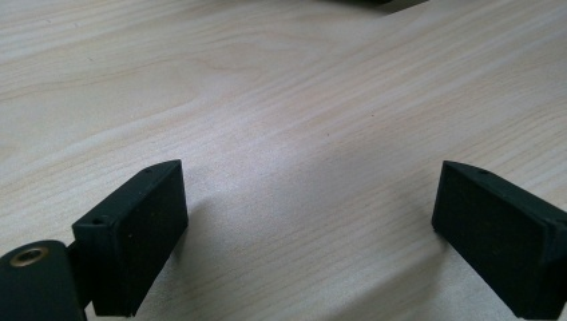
[INFO] the surface at [123, 139] depth (from camera): 0.153 m
[INFO] the surface at [409, 159] camera range: 0.152 m
[INFO] true distance the surface at [123, 139] to the surface at [503, 203]: 0.163 m
[INFO] est. distance the surface at [409, 159] to the surface at [419, 197]: 0.021 m
[INFO] nearest to cam (the surface at [171, 294]|the surface at [440, 83]): The surface at [171, 294]
[INFO] the surface at [31, 71] to the surface at [440, 83] dist: 0.248 m
